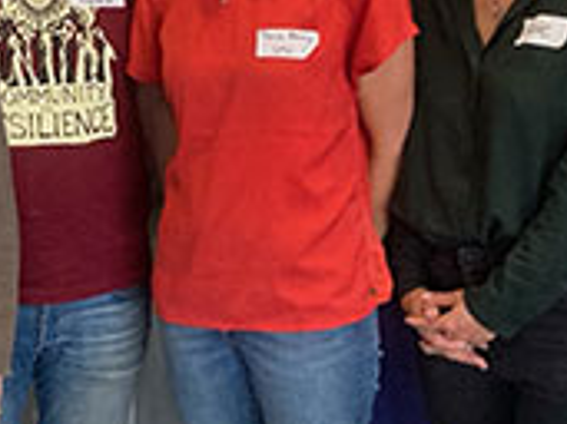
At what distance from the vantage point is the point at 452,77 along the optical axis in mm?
2292

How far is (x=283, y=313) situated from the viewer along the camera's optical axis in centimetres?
216

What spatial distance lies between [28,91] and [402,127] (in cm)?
64

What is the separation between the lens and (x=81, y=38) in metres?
2.19

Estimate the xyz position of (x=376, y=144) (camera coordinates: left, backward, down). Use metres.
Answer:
(-0.15, -2.30, -0.12)

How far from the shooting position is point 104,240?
2.19 meters

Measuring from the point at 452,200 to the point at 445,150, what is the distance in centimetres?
8

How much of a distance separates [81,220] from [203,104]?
0.28m

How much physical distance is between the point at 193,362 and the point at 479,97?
646 mm

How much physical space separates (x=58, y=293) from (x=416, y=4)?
2.68 ft

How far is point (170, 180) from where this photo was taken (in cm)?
221

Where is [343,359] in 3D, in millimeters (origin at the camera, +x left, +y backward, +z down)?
(-90, -2226, 240)

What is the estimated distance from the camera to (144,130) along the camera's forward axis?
2.34 metres

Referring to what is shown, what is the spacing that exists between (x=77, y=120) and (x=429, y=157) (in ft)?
1.96

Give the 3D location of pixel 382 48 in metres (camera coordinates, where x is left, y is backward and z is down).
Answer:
(-0.16, -2.18, -0.27)

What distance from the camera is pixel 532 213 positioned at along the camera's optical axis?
2.25m

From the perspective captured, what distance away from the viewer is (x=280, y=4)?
2134 mm

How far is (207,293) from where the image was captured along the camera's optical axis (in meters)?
2.17
